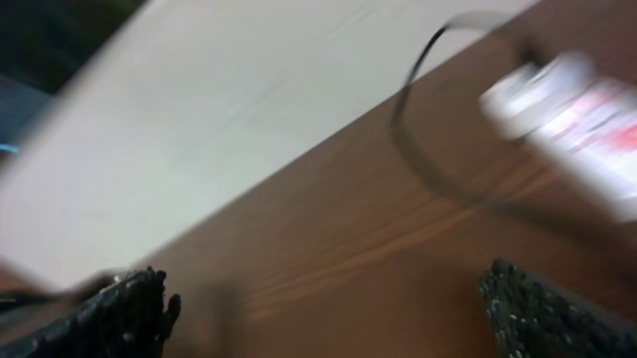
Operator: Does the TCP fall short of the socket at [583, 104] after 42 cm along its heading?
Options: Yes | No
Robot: No
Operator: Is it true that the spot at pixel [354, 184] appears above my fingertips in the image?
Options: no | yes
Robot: yes
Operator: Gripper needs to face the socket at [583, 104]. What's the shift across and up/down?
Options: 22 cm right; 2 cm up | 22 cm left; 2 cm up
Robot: 22 cm right; 2 cm up
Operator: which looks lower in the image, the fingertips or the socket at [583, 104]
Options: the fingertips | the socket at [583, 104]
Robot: the fingertips
